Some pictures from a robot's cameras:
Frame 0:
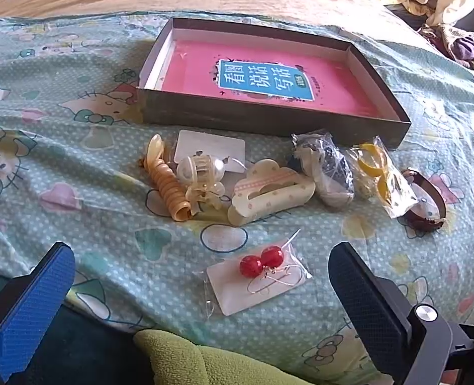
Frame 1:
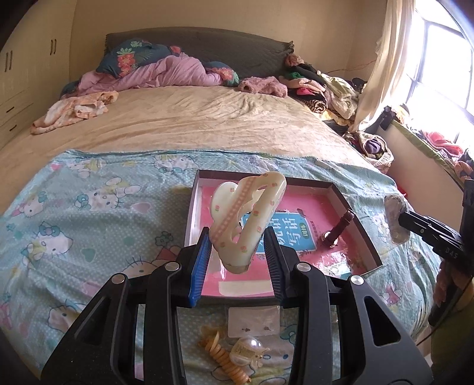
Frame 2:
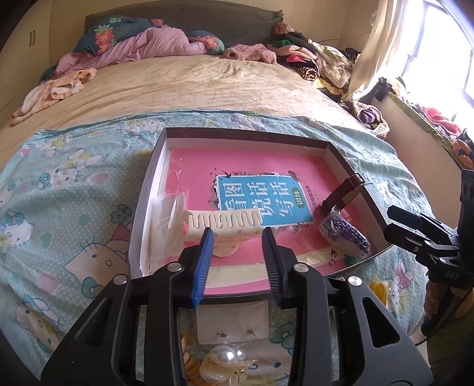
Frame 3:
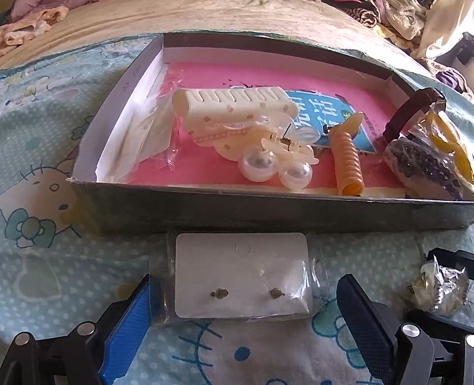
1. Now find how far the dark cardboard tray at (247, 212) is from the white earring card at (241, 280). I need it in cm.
Estimated: 3.0 centimeters.
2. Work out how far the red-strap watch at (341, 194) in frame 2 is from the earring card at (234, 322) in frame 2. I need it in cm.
18.2 centimeters or so.
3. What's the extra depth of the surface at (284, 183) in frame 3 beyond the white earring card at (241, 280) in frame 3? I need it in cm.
Approximately 3.6 centimeters.
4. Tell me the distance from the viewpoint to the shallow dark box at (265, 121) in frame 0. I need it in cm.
The camera is 30.0 centimeters from the shallow dark box at (265, 121) in frame 0.
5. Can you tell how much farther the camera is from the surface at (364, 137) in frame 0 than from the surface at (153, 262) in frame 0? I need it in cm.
Looks like 9.6 centimeters.
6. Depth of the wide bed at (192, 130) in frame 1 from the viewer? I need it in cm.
Close to 55.1 centimeters.
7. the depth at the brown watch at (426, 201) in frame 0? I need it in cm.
About 30.1 centimeters.
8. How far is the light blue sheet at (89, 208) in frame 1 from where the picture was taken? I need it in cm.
Around 24.3 centimeters.
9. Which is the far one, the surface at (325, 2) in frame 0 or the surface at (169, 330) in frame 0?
Probably the surface at (325, 2) in frame 0.
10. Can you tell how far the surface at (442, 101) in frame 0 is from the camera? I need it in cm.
46.9 centimeters.
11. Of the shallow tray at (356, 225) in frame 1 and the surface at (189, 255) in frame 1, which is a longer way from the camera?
The shallow tray at (356, 225) in frame 1 is more distant.
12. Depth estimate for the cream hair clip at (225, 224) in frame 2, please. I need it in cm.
That's 15.5 centimeters.
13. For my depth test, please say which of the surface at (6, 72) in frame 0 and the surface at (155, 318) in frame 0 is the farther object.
The farther one is the surface at (6, 72) in frame 0.
